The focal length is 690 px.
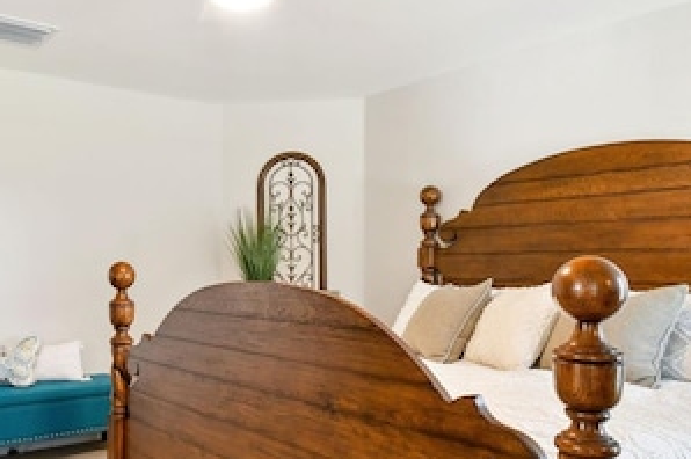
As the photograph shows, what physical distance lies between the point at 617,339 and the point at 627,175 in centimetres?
108

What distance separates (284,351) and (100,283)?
8.71ft

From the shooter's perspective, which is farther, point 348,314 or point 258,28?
point 258,28

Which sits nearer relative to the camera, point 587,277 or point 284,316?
point 587,277

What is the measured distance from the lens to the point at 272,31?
3529 millimetres

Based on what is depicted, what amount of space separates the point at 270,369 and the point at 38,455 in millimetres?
2493

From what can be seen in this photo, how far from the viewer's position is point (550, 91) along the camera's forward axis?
3.92 meters

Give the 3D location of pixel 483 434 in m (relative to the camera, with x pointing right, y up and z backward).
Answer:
(0.28, -0.44, -1.52)

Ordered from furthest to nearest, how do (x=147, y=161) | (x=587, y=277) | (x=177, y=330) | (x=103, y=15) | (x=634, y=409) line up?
1. (x=147, y=161)
2. (x=103, y=15)
3. (x=177, y=330)
4. (x=634, y=409)
5. (x=587, y=277)

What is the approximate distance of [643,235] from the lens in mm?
3418

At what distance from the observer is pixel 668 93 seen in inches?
138

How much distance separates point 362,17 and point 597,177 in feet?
4.41

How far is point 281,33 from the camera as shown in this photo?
3.57 metres

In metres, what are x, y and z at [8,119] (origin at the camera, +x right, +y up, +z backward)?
(-2.05, 0.68, -3.92)

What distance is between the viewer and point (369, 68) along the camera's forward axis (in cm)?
425

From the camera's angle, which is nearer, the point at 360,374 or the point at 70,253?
the point at 360,374

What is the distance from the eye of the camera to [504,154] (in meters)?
4.08

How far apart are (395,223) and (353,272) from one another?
46cm

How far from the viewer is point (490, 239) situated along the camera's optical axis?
3.97 meters

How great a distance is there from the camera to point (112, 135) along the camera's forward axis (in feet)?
14.5

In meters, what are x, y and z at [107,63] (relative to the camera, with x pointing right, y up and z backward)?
(-1.39, 0.97, -3.89)

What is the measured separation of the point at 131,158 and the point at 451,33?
2.17 meters

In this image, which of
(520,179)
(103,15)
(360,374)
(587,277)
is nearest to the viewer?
(587,277)
